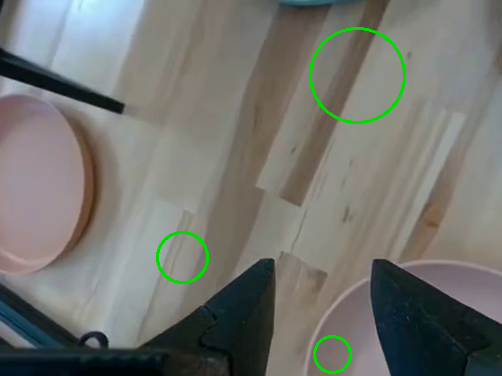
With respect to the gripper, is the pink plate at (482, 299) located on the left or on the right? right
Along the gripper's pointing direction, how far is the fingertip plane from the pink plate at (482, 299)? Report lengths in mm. 130 mm
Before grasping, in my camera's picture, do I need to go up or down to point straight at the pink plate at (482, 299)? down
